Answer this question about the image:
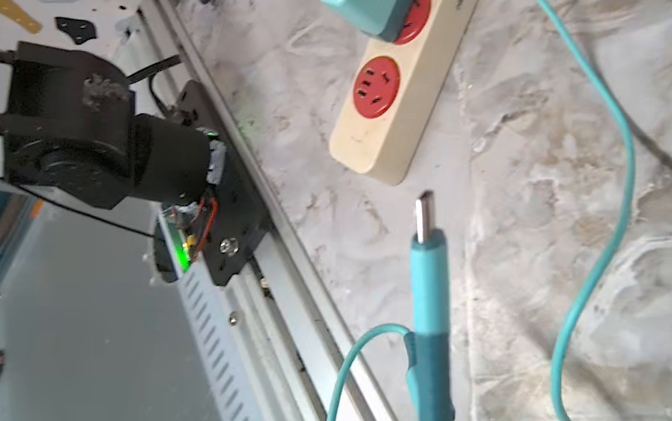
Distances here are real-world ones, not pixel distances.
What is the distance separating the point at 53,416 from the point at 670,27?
2.150ft

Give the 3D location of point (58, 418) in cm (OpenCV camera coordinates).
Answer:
(-27.0, 19.4, 59.8)

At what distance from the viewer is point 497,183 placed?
0.864ft

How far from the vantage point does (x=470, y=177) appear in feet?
0.91

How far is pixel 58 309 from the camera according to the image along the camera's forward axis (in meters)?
0.66

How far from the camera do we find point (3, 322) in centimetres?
78.3

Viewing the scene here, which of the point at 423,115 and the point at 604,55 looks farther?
the point at 423,115

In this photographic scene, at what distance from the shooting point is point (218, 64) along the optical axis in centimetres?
50.8

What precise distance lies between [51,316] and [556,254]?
1.999 feet

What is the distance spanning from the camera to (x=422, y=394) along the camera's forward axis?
3.45 inches

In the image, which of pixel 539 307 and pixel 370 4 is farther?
pixel 370 4

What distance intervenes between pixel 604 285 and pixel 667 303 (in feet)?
0.09

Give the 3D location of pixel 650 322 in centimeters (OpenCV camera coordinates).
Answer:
(13.5, 4.5, 19.8)

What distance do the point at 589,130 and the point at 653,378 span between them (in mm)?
108

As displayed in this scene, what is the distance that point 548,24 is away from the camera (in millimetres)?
256

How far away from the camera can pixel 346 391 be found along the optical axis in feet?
1.05

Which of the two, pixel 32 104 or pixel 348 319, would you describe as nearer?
pixel 348 319

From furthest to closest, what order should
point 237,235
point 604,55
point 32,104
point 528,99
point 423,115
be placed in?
point 237,235
point 32,104
point 423,115
point 528,99
point 604,55

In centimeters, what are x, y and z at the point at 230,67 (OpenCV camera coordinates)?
(-9.0, -12.4, 49.0)

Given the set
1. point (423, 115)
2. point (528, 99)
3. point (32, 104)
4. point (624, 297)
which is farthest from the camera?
point (32, 104)

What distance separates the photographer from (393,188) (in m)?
0.32

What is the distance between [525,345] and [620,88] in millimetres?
126

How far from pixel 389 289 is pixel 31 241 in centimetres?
62.8
